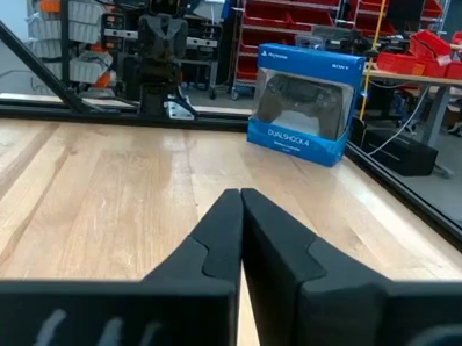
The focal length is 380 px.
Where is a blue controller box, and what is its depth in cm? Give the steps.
Location: (309, 79)
Opposite edges: (295, 154), (313, 50)
Span in pixels = sqrt((313 - 295)**2 + (154 - 50)**2) = 106 px
Actual span ~ 17.9 cm
Distance from the camera = focal length * actual span / span in pixels = 380 * 17.9 / 106 = 64.2 cm
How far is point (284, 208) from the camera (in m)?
0.488
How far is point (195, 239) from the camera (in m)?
0.074
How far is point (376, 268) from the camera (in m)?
0.386
